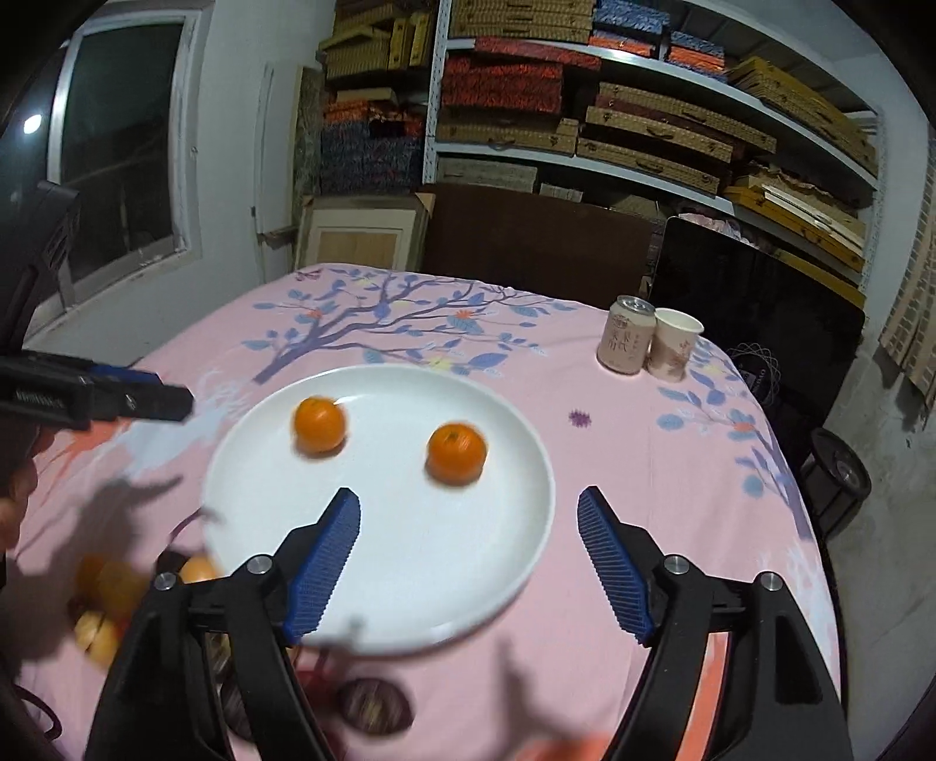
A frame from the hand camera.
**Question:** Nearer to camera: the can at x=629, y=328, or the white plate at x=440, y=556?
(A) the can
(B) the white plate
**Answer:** (B)

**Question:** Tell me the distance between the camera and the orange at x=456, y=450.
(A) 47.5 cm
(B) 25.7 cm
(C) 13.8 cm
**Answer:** (B)

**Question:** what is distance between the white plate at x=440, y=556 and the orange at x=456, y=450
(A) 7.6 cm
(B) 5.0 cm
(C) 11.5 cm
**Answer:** (A)

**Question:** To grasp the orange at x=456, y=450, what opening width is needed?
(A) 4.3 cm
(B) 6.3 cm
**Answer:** (A)

